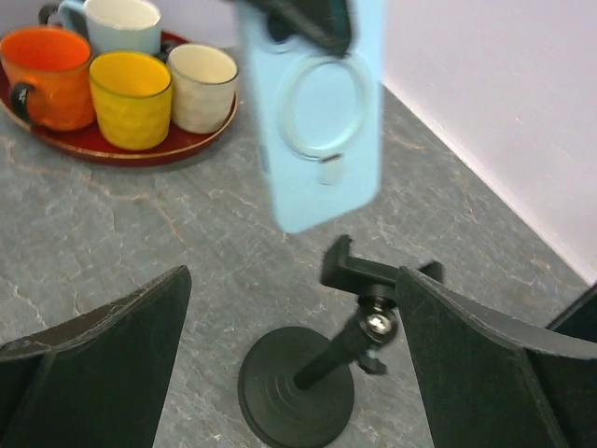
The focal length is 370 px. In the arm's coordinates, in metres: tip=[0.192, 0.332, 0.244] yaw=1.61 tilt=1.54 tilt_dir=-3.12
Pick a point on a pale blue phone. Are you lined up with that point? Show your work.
Pale blue phone: pixel (315, 102)
Going straight down, the gripper lands at: (218, 404)
Gap right in the image ~ 0.005 m
Gap up in the image ~ 0.087 m
Image right, in the arm's axes = (cos(yaw), sin(yaw)) = (cos(1.61), sin(1.61)) = (-0.039, 0.999)
Image up, in the arm's axes = (-sin(yaw), cos(yaw)) = (-0.999, -0.039)
Move = gap right * image right + gap up * image up = 0.005 * (-0.039, 0.999) + 0.087 * (-0.999, -0.039) = (-0.087, 0.002) m
Target = tip + move = (0.192, 0.332) + (-0.087, 0.002) = (0.105, 0.334) m
Length of the move = sqrt((-0.087)**2 + 0.002**2) = 0.087 m
Lined up (within 0.02 m)? 0.087 >= 0.02, so no
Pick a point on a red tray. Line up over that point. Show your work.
Red tray: pixel (86, 144)
Going straight down, the gripper lands at: (218, 404)
Gap right in the image ~ -0.193 m
Gap up in the image ~ 0.272 m
Image right, in the arm's axes = (cos(yaw), sin(yaw)) = (cos(1.61), sin(1.61)) = (-0.039, 0.999)
Image up, in the arm's axes = (-sin(yaw), cos(yaw)) = (-0.999, -0.039)
Move = gap right * image right + gap up * image up = -0.193 * (-0.039, 0.999) + 0.272 * (-0.999, -0.039) = (-0.264, -0.203) m
Target = tip + move = (0.192, 0.332) + (-0.264, -0.203) = (-0.072, 0.129) m
Length of the move = sqrt((-0.264)**2 + (-0.203)**2) = 0.333 m
Lined up before moving (within 0.02 m)? 0.333 >= 0.02, so no
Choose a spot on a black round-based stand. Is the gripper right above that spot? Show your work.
Black round-based stand: pixel (286, 415)
Going straight down, the gripper lands at: (218, 404)
Gap right in the image ~ 0.059 m
Gap up in the image ~ -0.009 m
Image right, in the arm's axes = (cos(yaw), sin(yaw)) = (cos(1.61), sin(1.61)) = (-0.039, 0.999)
Image up, in the arm's axes = (-sin(yaw), cos(yaw)) = (-0.999, -0.039)
Move = gap right * image right + gap up * image up = 0.059 * (-0.039, 0.999) + (-0.009) * (-0.999, -0.039) = (0.007, 0.059) m
Target = tip + move = (0.192, 0.332) + (0.007, 0.059) = (0.199, 0.391) m
Length of the move = sqrt(0.007**2 + 0.059**2) = 0.059 m
Lined up (within 0.02 m)? 0.059 >= 0.02, so no
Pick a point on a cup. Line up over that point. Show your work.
Cup: pixel (47, 60)
Going straight down, the gripper lands at: (218, 404)
Gap right in the image ~ -0.248 m
Gap up in the image ~ 0.335 m
Image right, in the arm's axes = (cos(yaw), sin(yaw)) = (cos(1.61), sin(1.61)) = (-0.039, 0.999)
Image up, in the arm's axes = (-sin(yaw), cos(yaw)) = (-0.999, -0.039)
Move = gap right * image right + gap up * image up = -0.248 * (-0.039, 0.999) + 0.335 * (-0.999, -0.039) = (-0.325, -0.261) m
Target = tip + move = (0.192, 0.332) + (-0.325, -0.261) = (-0.133, 0.071) m
Length of the move = sqrt((-0.325)**2 + (-0.261)**2) = 0.417 m
Lined up before moving (within 0.02 m)? 0.417 >= 0.02, so no
